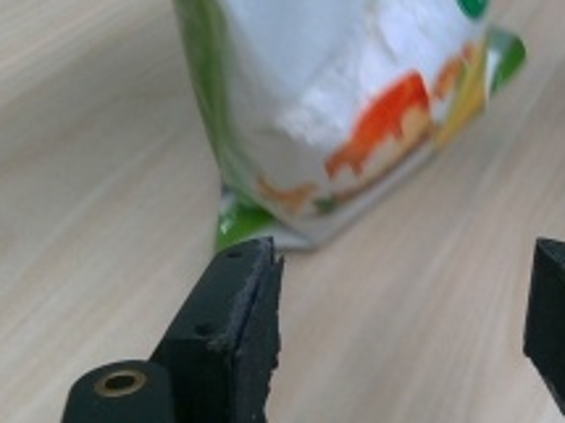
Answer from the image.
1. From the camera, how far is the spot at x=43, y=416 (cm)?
Approximately 16.9 cm.
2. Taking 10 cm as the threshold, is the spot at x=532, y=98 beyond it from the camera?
yes
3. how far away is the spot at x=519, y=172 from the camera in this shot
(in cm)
Approximately 23.0 cm.
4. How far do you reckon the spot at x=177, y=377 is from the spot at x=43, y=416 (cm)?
Straight line: 11.7 cm.
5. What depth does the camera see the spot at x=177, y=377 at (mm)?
73 mm, roughly.
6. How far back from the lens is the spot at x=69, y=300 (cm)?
The camera is 19.3 cm from the spot at x=69, y=300.
